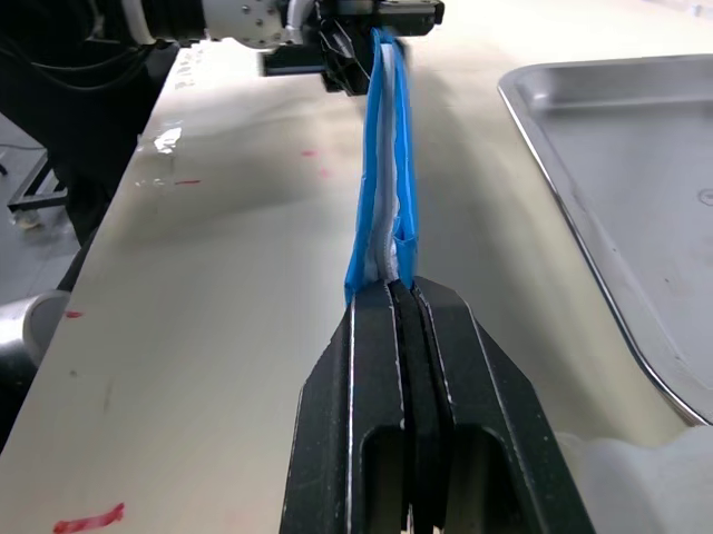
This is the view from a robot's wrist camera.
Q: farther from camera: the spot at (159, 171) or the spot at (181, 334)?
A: The spot at (159, 171)
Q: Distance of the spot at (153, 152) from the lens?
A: About 30.3 cm
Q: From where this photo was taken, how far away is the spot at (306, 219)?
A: About 23.2 cm
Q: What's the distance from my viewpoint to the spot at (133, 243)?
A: About 23.0 cm
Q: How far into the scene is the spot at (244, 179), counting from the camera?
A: About 26.9 cm
